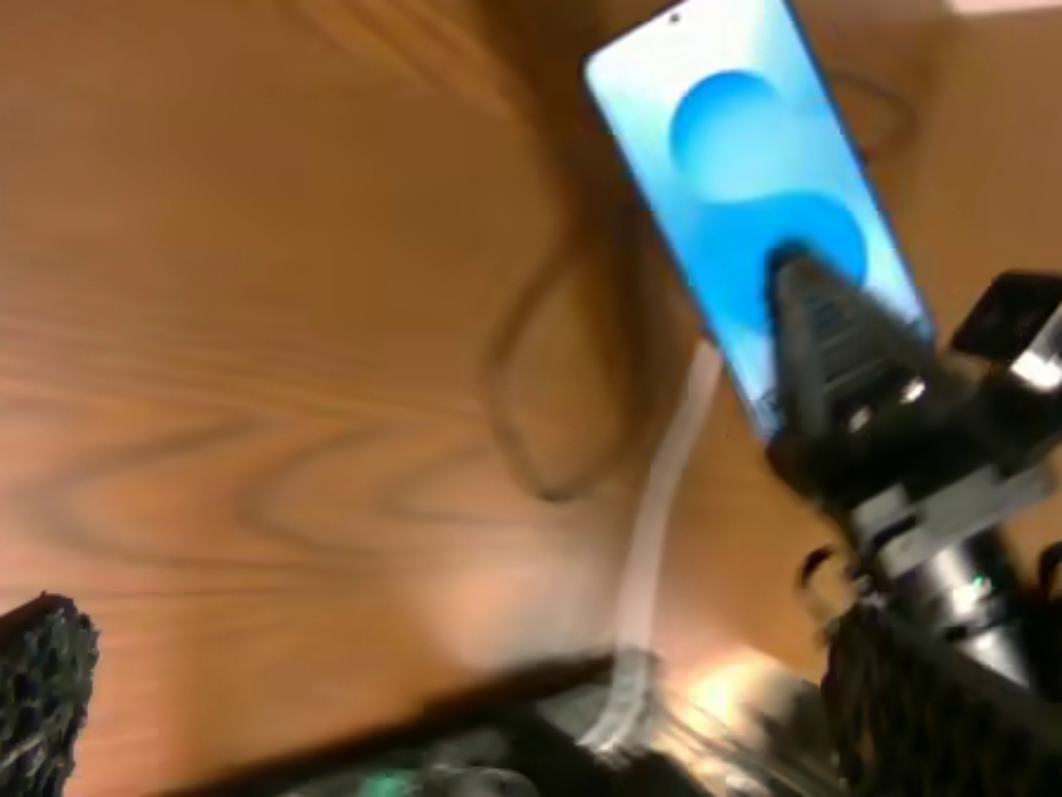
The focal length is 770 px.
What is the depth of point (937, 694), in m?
0.075
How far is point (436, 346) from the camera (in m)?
0.442
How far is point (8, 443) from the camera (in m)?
0.295
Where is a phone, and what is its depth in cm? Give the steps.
Pixel: (706, 83)
Endpoints: (668, 244), (854, 152)
Span in the image = sqrt((854 - 668)^2 + (244 - 152)^2) = 208 px
Physical span ≈ 7.4 cm
Distance from the camera = focal length * physical span / span in the image = 770 * 7.4 / 208 = 27.4 cm
